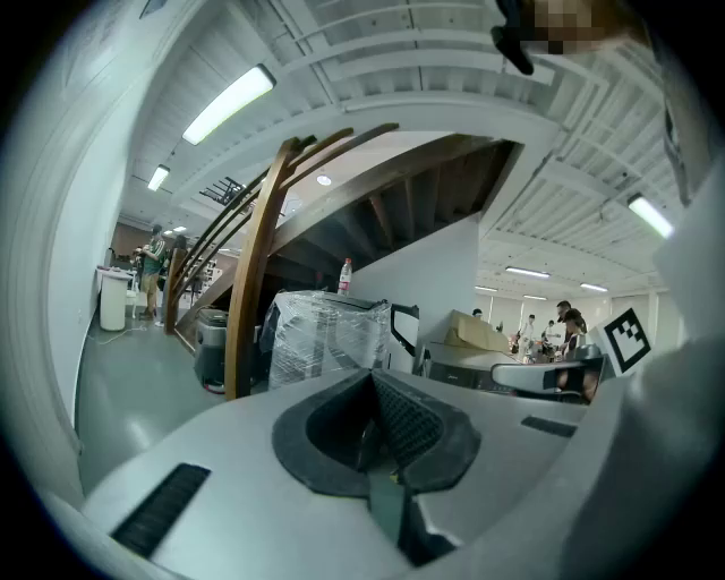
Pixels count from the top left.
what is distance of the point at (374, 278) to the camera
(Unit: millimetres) Around 2264 millimetres.
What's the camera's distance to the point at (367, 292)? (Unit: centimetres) Around 226.3 centimetres.
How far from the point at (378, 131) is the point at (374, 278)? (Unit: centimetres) Around 162.5 centimetres.
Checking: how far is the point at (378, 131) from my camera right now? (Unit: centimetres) Around 99.9 centimetres.
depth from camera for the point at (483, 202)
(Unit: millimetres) Around 1828 millimetres.
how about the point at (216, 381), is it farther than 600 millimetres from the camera Yep.
